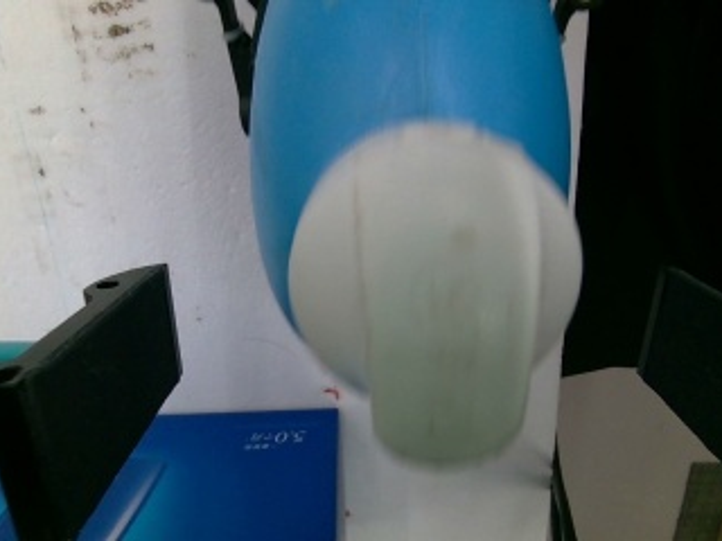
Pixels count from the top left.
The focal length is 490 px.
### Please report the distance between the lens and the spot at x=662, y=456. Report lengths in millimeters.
~1015 mm

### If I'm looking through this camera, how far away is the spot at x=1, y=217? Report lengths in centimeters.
~27.1 cm

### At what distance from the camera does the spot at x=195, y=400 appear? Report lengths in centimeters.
~30.8 cm

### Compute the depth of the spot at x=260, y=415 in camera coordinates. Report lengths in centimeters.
~30.5 cm

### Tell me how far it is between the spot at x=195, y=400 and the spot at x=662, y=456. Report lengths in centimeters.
~106.7 cm

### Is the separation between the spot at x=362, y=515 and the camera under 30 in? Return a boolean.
True

